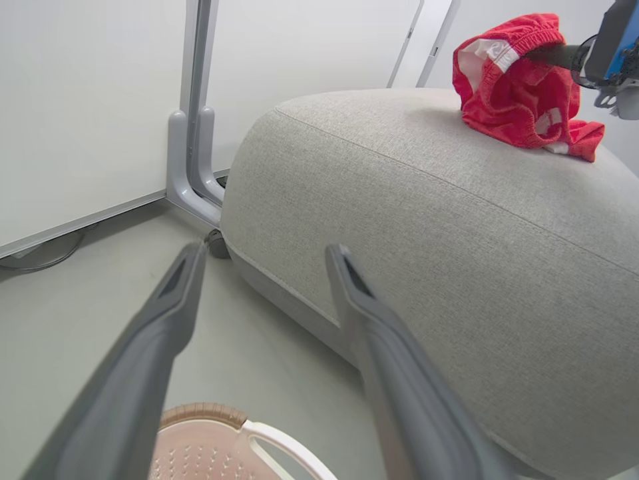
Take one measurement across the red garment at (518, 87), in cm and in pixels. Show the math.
Actual size: about 15.4 cm
Edge pixels: (493, 28), (544, 147)
Size in pixels = sqrt((544 - 493)^2 + (147 - 28)^2) = 129 px
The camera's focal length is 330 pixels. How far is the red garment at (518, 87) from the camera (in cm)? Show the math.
Depth = focal length * actual size / size in pixels = 330 * 15.4 / 129 = 39.4 cm
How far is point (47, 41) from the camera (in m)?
0.39
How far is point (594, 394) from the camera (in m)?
0.26
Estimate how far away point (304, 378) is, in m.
0.48
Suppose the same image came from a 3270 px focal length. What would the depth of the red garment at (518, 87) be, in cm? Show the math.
Depth = focal length * actual size / size in pixels = 3270 * 15.4 / 129 = 390.4 cm
